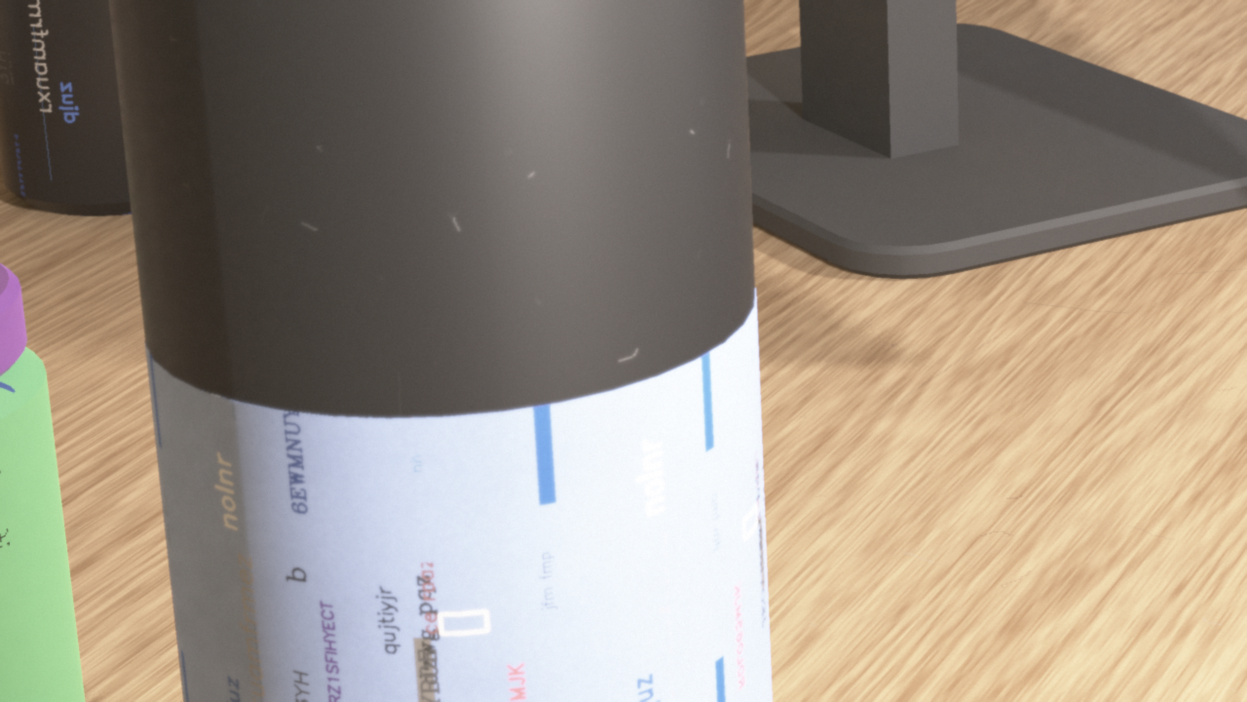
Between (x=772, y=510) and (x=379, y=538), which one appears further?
(x=772, y=510)

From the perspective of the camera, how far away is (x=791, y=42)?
47.59 inches

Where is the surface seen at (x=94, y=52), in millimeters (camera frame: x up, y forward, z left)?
(93, 1025, 165)

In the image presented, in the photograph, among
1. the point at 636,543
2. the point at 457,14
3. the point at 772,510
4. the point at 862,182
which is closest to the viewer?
the point at 457,14

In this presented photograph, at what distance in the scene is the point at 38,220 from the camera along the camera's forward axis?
104.9cm

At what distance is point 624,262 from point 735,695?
0.07 meters

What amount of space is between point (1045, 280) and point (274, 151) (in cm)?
54.5

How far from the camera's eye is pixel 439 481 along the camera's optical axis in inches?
17.21

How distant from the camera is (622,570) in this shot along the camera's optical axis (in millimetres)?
449

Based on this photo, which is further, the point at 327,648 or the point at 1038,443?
the point at 1038,443

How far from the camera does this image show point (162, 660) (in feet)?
2.41

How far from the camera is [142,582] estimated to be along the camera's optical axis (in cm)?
77.5

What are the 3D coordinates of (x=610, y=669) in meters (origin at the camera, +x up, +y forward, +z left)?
(-0.044, 0.452, 0.002)

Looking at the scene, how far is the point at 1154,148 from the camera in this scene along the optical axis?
3.368 ft

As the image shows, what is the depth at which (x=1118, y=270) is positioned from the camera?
95.0 cm

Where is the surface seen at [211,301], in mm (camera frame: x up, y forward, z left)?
(7, 441, 55)

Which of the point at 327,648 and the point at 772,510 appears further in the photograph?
the point at 772,510

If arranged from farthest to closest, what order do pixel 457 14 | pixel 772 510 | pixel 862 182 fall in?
pixel 862 182, pixel 772 510, pixel 457 14

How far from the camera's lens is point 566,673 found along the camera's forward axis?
450 millimetres

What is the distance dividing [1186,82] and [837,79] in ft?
0.49

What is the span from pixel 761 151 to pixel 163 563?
32.3 centimetres

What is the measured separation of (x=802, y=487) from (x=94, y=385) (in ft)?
0.70

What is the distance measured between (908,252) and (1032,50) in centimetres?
21.8
